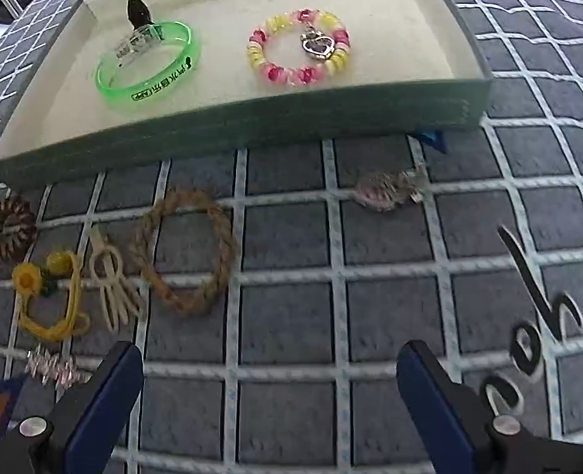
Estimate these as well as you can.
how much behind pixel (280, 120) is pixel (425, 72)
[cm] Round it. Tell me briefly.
Just about 3 cm.
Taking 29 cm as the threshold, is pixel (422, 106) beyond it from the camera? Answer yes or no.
No
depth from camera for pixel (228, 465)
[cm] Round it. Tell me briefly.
Looks like 13 cm.
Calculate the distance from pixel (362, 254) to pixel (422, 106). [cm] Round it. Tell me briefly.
~7 cm
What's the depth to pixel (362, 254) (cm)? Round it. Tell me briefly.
Estimated at 16 cm.
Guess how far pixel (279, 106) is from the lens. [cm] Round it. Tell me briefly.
Roughly 16 cm from the viewpoint.
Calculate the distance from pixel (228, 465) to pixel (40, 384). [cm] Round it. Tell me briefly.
About 10 cm apart.
